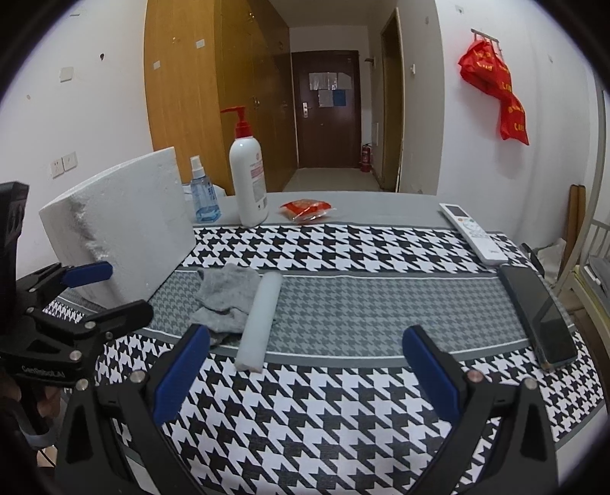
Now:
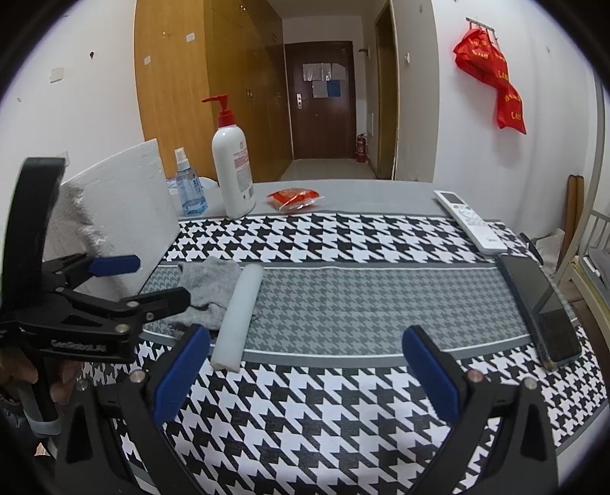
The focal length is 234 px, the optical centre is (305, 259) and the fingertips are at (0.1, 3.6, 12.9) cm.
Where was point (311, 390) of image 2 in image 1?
[330, 388]
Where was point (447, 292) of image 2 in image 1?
[451, 300]
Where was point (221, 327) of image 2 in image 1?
[244, 330]
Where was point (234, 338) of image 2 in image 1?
[257, 341]
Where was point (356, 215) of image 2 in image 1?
[366, 227]
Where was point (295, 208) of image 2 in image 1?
[308, 219]
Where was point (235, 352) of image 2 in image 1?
[258, 353]
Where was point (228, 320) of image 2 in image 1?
[251, 324]
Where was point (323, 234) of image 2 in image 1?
[336, 244]
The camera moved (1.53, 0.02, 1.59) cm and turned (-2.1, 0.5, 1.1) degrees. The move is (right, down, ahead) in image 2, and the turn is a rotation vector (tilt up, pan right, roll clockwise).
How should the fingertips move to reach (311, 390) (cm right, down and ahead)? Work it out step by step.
In image 1: (330, 388)
Lens distortion: too large to triangulate
Depth by eye ≈ 14.4 cm
Right of the camera ≈ 0.4 cm
Down from the camera ≈ 9.1 cm
From the fingertips = (right, down, depth) - fingertips = (0.4, 9.1, 14.4) - (0.1, 3.6, 12.9) = (0.3, 5.5, 1.5) cm
Would closing now pinch that exact spot? no
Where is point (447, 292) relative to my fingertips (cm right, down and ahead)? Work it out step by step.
In image 1: (451, 300)
Lens distortion: too large to triangulate
Depth by eye ≈ 20.4 cm
Right of the camera ≈ 14.3 cm
Down from the camera ≈ 3.3 cm
From the fingertips = (right, down, depth) - fingertips = (14.3, 3.3, 20.4) - (0.1, 3.6, 12.9) = (14.2, -0.3, 7.5) cm
Would closing now pinch that exact spot? no
